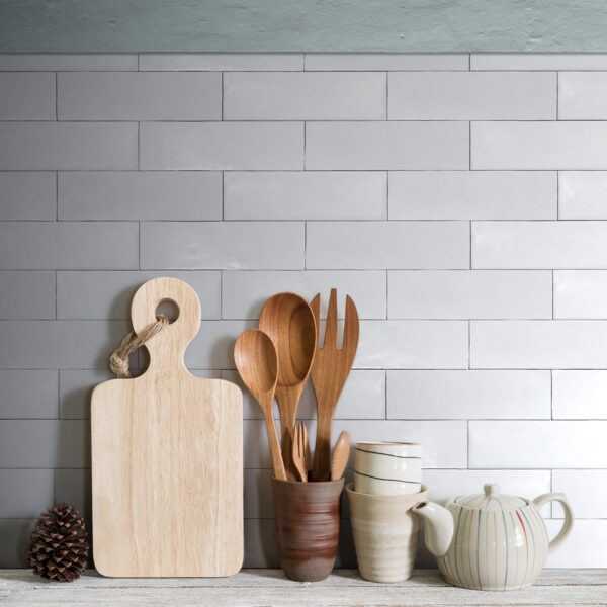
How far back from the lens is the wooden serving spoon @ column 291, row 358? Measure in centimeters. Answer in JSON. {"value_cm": 123}
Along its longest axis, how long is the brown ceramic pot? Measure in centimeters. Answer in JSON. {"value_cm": 12}
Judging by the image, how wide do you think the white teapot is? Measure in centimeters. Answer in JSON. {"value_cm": 17}
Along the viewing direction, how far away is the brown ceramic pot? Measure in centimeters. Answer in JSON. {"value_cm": 116}
